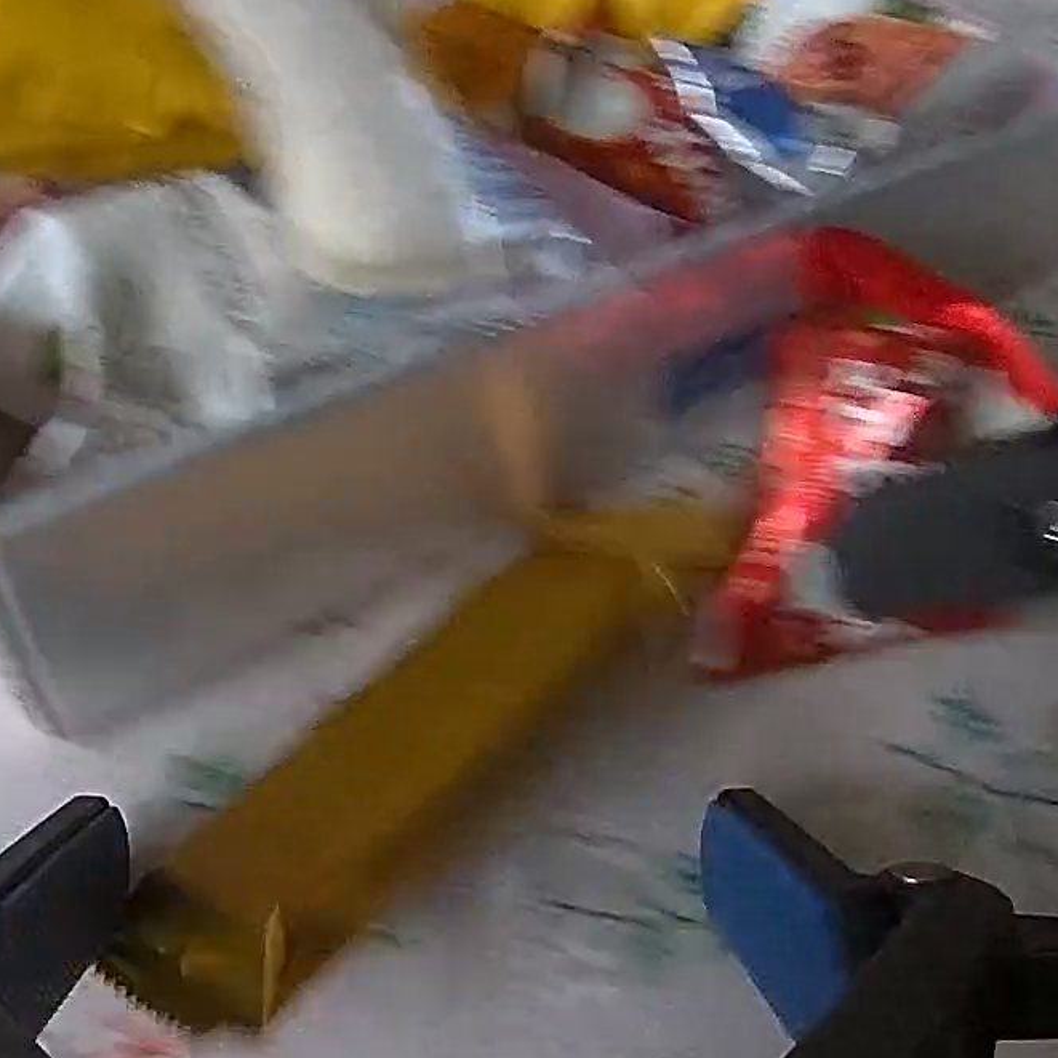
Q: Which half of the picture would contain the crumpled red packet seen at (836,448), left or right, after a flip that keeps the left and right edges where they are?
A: right
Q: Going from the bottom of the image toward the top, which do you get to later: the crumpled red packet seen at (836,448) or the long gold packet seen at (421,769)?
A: the crumpled red packet
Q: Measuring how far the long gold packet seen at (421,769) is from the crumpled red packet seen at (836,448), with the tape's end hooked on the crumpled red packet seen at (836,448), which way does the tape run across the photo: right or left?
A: left
